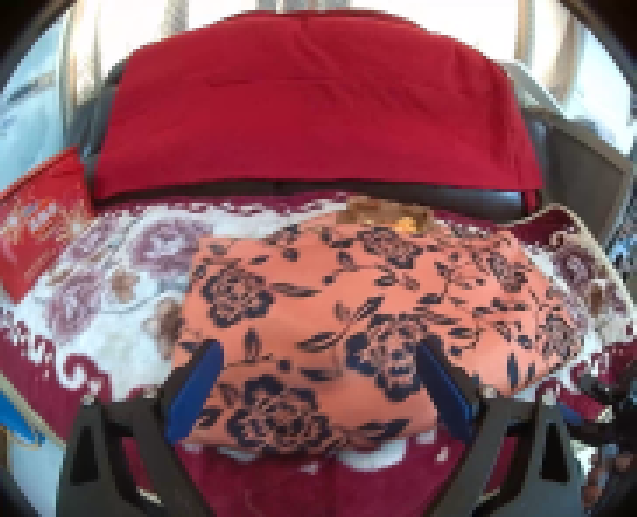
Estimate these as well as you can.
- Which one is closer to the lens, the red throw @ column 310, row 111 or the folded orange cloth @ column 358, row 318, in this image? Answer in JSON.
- {"answer": "folded orange cloth"}
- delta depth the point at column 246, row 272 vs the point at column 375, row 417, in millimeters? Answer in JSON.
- {"answer_mm": 109}
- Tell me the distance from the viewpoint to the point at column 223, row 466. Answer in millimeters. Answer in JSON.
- {"answer_mm": 134}
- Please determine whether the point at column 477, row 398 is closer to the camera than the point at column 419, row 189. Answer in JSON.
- {"answer": true}
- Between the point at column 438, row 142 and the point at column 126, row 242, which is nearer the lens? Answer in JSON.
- {"answer": "point at column 126, row 242"}
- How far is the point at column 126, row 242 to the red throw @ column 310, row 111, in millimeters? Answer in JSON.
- {"answer_mm": 426}
